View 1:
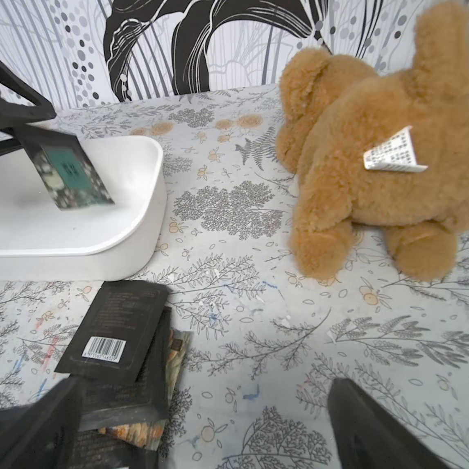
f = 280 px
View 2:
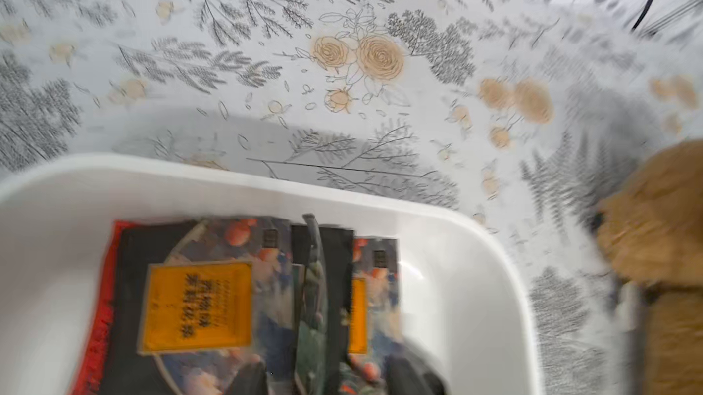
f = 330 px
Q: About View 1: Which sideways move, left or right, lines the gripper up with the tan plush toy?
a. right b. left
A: a
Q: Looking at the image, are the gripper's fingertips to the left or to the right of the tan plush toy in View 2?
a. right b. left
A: b
